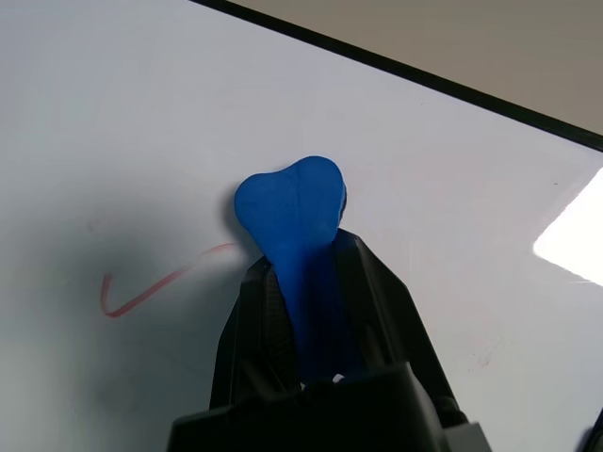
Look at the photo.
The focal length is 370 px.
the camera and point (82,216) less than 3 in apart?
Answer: nope
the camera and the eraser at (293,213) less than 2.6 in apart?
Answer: nope
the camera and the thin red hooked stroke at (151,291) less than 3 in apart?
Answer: nope
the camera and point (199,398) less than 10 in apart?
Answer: yep
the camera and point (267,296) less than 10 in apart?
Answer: yep
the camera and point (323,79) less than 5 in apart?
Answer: nope
